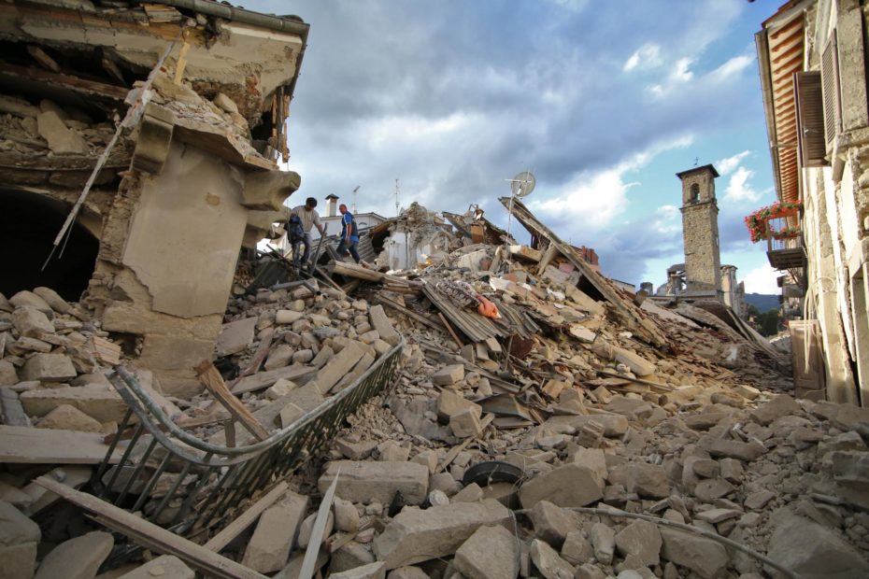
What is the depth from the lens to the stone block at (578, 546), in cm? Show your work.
Edge pixels: (575, 530), (575, 565)
Actual span parallel to the image plane: about 22.3 cm
Apparent span = 565 - 530 = 35 px
Focal length: about 430 px
Distance from the camera = focal length * actual span / apparent span = 430 * 22.3 / 35 = 274.0 cm
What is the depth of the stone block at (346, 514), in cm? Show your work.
Edge pixels: (346, 499), (346, 532)
Actual span parallel to the image plane: about 24.1 cm
Apparent span = 532 - 499 = 33 px
Distance from the camera = focal length * actual span / apparent span = 430 * 24.1 / 33 = 314.0 cm
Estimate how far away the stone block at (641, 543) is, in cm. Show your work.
Edge pixels: (614, 542), (662, 542)
Actual span parallel to the image plane: about 30.5 cm
Apparent span = 662 - 614 = 48 px
Distance from the camera = focal length * actual span / apparent span = 430 * 30.5 / 48 = 273.2 cm
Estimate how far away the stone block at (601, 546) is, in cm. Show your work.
Edge pixels: (601, 522), (602, 563)
Actual span parallel to the image plane: about 26.7 cm
Apparent span = sqrt((602 - 601)^2 + (563 - 522)^2) = 41 px
Distance from the camera = focal length * actual span / apparent span = 430 * 26.7 / 41 = 280.0 cm
